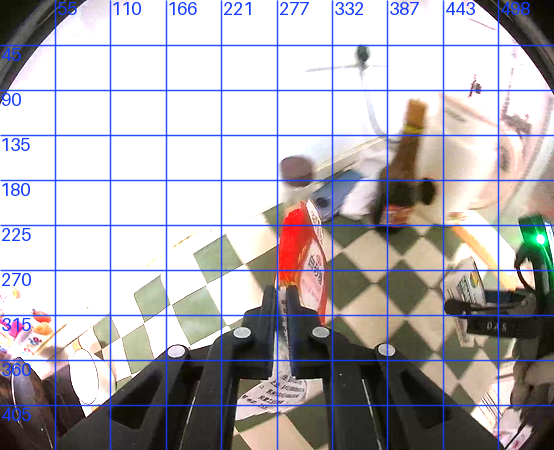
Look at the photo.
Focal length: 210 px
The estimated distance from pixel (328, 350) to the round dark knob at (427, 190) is 14.9 inches.
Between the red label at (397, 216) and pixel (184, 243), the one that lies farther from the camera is pixel (184, 243).
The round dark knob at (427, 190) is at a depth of 12.4 inches.
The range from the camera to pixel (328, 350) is 2.5 inches.
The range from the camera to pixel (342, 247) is 13.7 inches.
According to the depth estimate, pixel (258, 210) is 16.3 inches from the camera.
